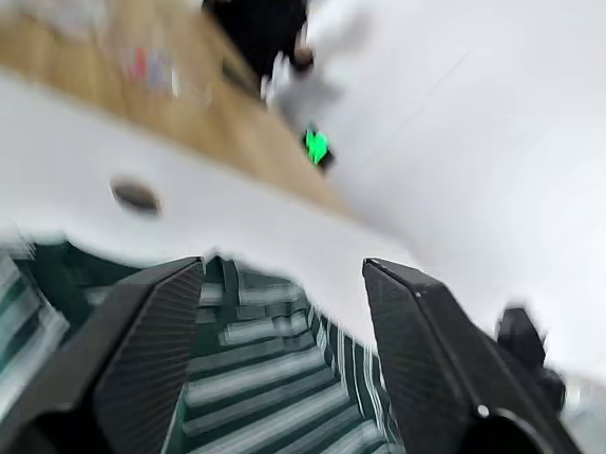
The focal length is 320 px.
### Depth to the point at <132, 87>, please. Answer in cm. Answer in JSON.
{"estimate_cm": 47.4}

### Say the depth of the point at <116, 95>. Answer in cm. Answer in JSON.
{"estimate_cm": 42.6}

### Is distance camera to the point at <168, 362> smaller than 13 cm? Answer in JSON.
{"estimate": true}

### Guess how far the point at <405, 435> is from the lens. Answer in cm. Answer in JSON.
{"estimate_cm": 7.0}

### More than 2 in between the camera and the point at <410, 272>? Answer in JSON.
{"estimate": true}

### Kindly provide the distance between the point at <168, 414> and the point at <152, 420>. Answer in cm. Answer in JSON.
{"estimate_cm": 1.0}

